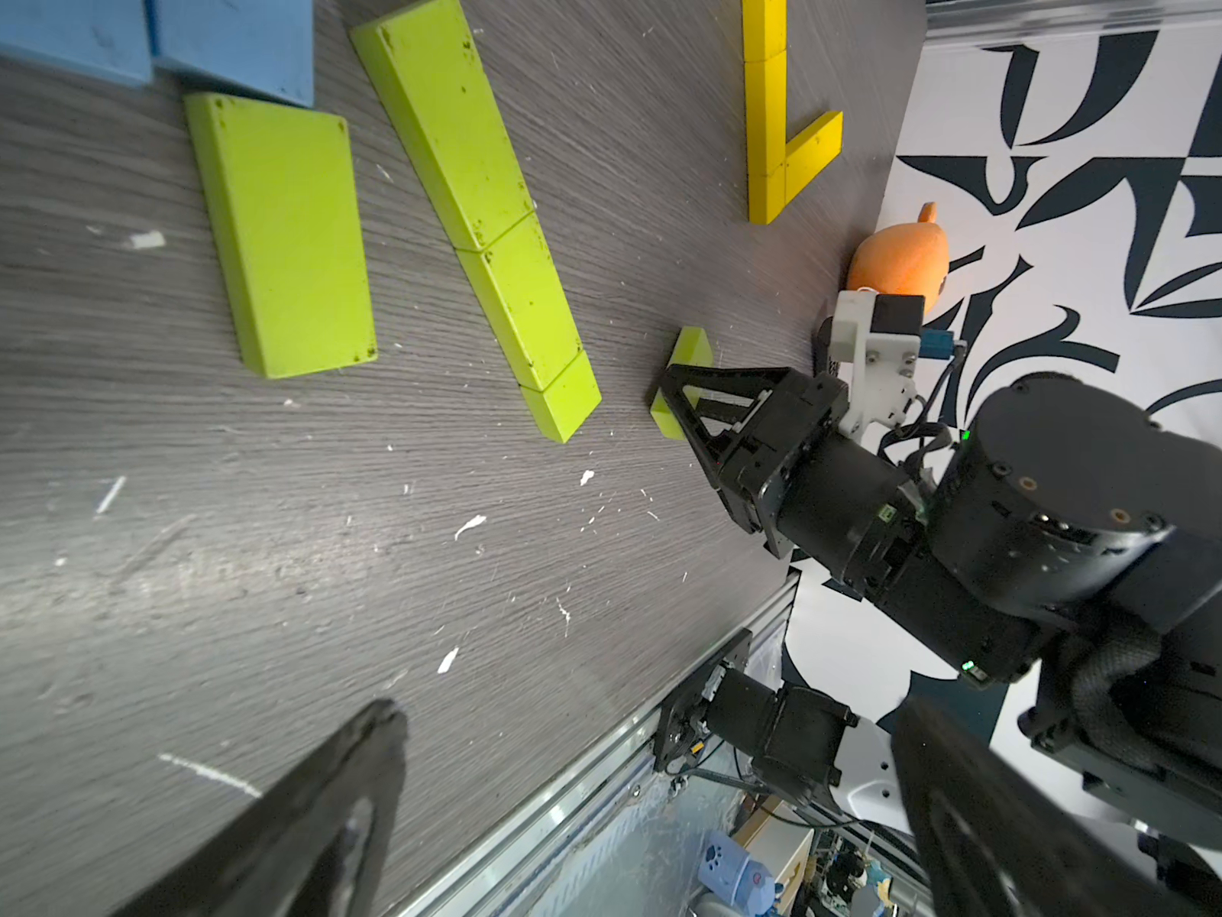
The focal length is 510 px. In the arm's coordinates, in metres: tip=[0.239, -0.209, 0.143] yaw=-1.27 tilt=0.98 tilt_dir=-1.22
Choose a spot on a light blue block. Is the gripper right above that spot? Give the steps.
Light blue block: at (242, 46)
Going straight down, the gripper lands at: (300, 516)
Error right in the picture ≈ 0.010 m (measured in the arm's xy plane; from this camera angle, the point appears left of the landing spot)
Error up in the picture ≈ 0.113 m
Picture right, in the arm's axes = (cos(yaw), sin(yaw)) = (cos(-1.27), sin(-1.27)) = (0.296, -0.955)
Picture up, in the arm's axes = (-sin(yaw), cos(yaw)) = (0.955, 0.296)
Move = error right × picture right + error up × picture up = 0.010 × (0.296, -0.955) + 0.113 × (0.955, 0.296) = (0.111, 0.024) m
Target = tip + move = (0.239, -0.209) + (0.111, 0.024) = (0.350, -0.185) m
Length of the move = √(0.111² + 0.024²) = 0.114 m
Lined up (within 0.02 m)? 0.114 ≥ 0.02, so no
